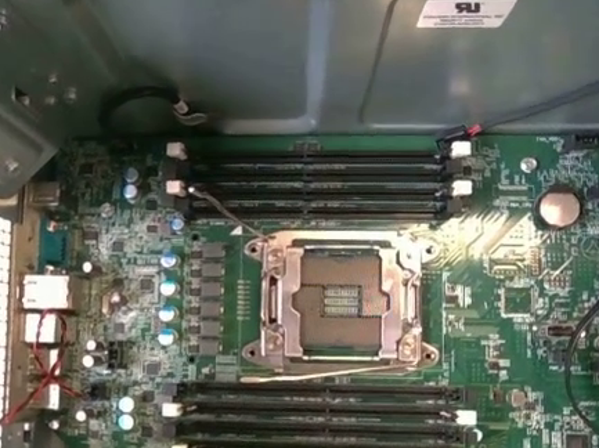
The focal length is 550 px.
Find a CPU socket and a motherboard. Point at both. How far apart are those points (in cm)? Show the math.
CPU socket: at (338, 289), depth ≈ 28.9 cm
Motherboard: at (317, 317), depth ≈ 28.8 cm
Gap across the image ≈ 1.8 cm
Depth gap = 28.9 - 28.8 = 0.1 cm
Total distance = sqrt(gap across the image^2 + depth gap^2) = sqrt(1.8^2 + 0.1^2) = 1.8 cm
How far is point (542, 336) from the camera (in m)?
0.279
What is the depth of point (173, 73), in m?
0.241
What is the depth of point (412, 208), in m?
0.288
